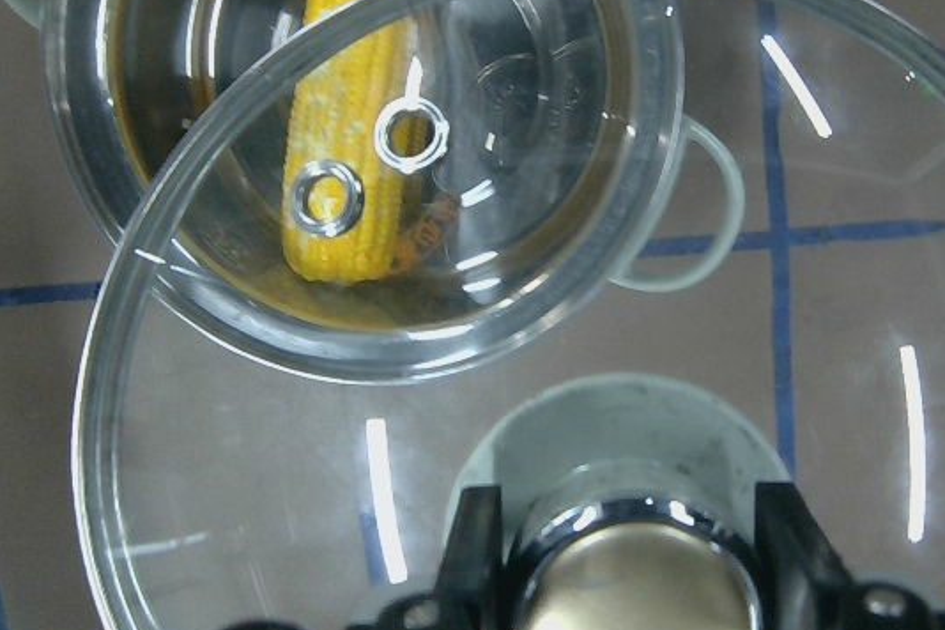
Before grasping the lid at (903, 342), does the gripper need to go left?

nope

After a 0.6 metres push forward along its pointing axis, is the end effector still shy of the lid at (903, 342)?

nope

